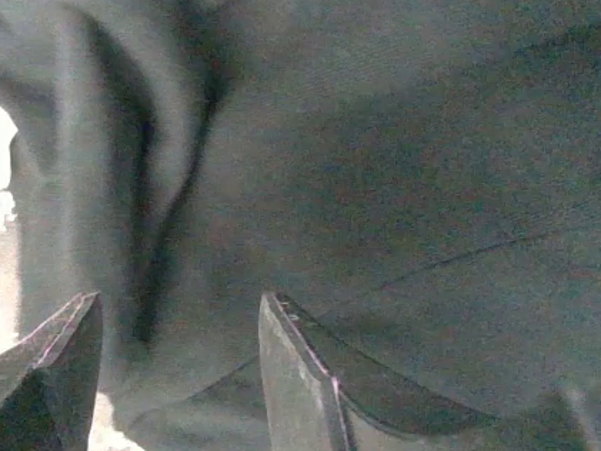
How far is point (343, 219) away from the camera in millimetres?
162

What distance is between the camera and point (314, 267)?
0.564 feet

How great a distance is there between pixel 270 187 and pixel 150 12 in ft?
0.193

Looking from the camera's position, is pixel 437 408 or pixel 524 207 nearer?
pixel 437 408

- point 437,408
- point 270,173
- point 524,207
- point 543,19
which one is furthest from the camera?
point 270,173

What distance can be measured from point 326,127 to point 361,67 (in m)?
0.020

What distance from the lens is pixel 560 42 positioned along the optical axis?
0.419 feet

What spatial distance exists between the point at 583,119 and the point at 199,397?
14.5 centimetres

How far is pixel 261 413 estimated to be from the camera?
0.660ft

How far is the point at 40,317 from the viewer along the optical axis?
24.9cm

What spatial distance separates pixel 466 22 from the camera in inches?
4.80

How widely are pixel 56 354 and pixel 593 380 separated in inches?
4.64

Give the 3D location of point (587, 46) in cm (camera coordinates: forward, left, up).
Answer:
(12.5, -5.2, 3.3)

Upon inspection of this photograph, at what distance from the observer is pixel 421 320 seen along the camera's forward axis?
16.4cm

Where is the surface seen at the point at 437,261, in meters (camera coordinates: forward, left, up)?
(0.156, -0.032, -0.009)

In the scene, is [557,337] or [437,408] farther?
[557,337]

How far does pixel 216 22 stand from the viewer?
0.143m

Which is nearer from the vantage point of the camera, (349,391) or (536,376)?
(349,391)

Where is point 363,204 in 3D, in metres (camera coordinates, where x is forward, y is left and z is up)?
(0.158, -0.015, 0.005)

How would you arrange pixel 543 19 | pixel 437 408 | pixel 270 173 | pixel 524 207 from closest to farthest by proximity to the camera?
pixel 437 408, pixel 543 19, pixel 524 207, pixel 270 173

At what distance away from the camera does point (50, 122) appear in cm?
19.8

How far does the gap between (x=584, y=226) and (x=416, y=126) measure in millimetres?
39

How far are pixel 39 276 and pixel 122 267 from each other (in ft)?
0.307
